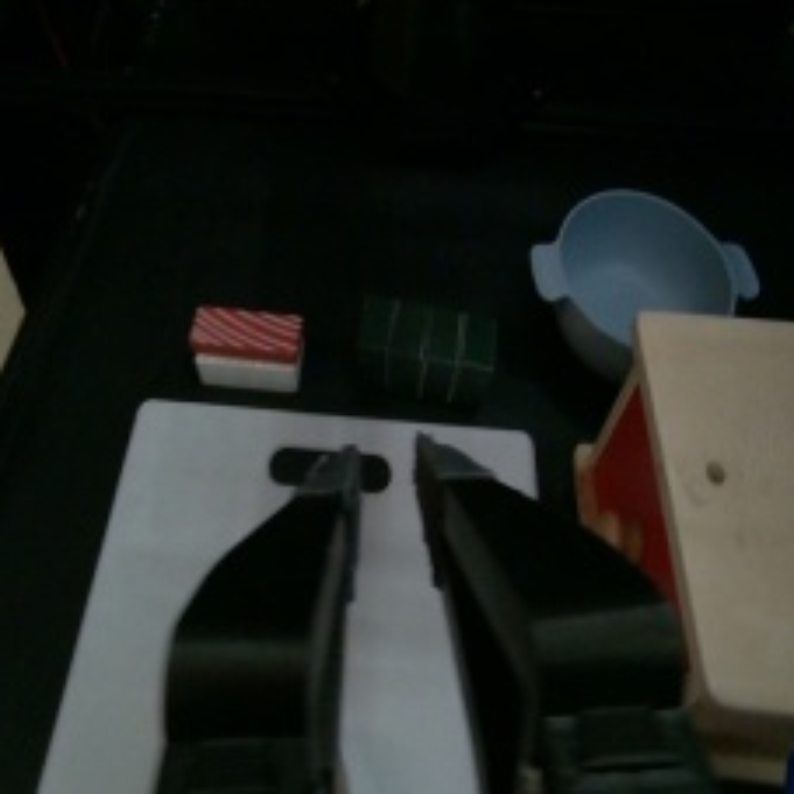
**Does moving the dark block at x=438, y=334 leftward, as the camera sees it, eat into the gap between it and the red striped block at x=253, y=334?**
yes

**If the red striped block at x=253, y=334 is going to bump into the dark block at x=438, y=334 by moving sideways, it has to move which way in the picture, right or left?**
right

**If we cropped this photo down to only its left half, would the part of the drawer at x=736, y=480 still be in it?**
no

**Which way should the gripper drift, right or left, to steer clear of the drawer at x=736, y=480?**
left

